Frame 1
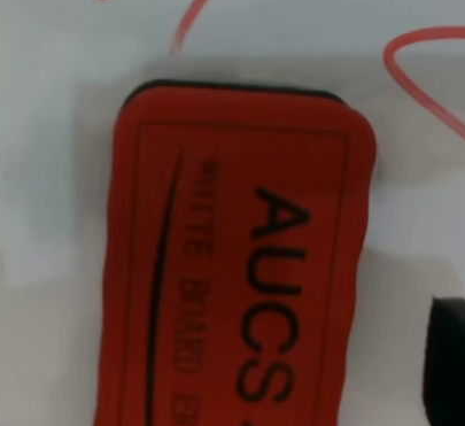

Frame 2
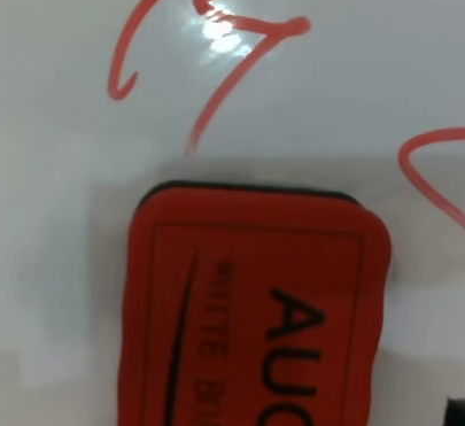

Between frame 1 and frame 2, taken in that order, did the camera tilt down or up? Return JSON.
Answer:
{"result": "up"}
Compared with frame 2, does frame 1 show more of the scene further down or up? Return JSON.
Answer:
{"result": "down"}
